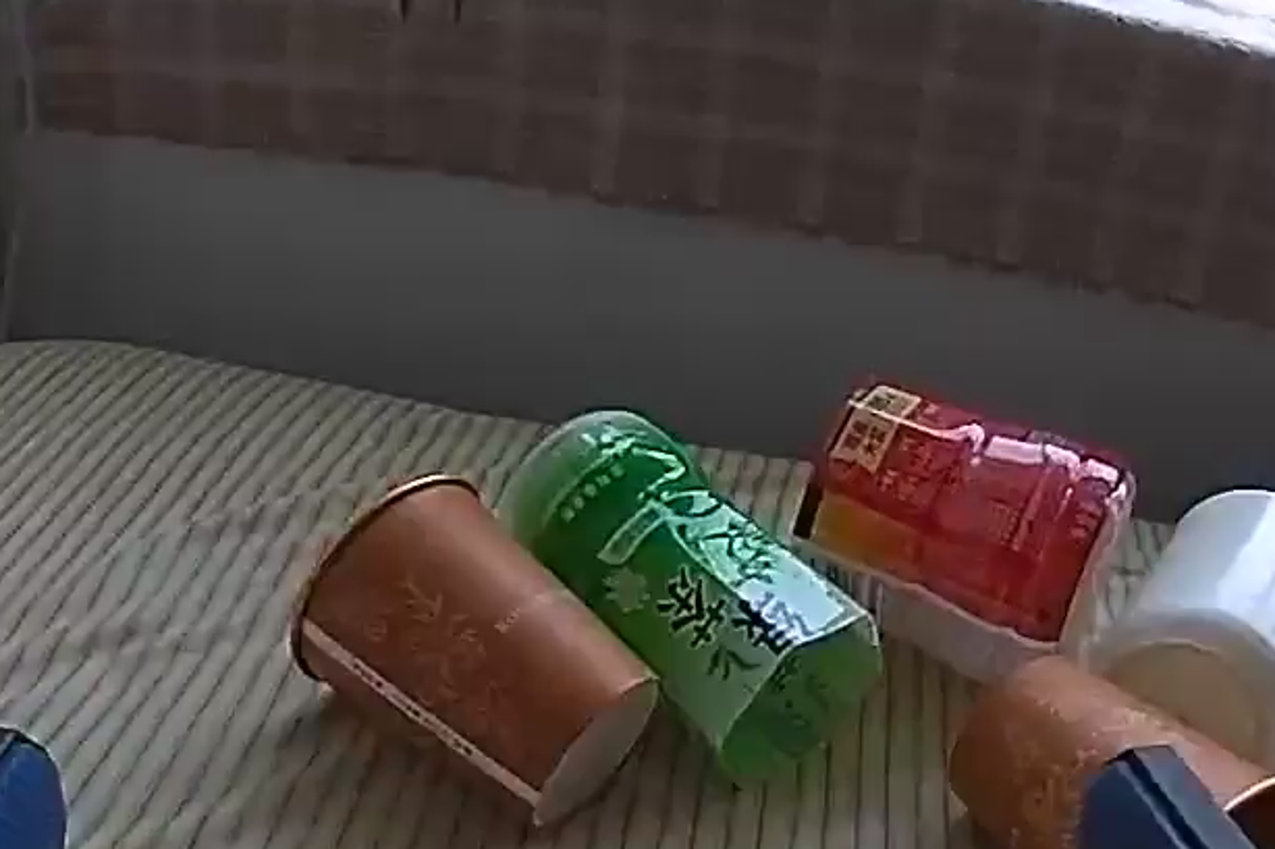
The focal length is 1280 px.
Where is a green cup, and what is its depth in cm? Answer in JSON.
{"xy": [700, 609], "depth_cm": 34.5}
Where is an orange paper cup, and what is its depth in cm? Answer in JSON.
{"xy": [472, 661], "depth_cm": 31.6}
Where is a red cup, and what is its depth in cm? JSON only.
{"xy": [970, 505], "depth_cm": 37.0}
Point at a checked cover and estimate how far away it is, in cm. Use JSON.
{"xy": [763, 100], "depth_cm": 55.1}
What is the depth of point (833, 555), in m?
0.393
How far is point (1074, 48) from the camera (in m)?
0.519
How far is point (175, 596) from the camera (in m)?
0.392
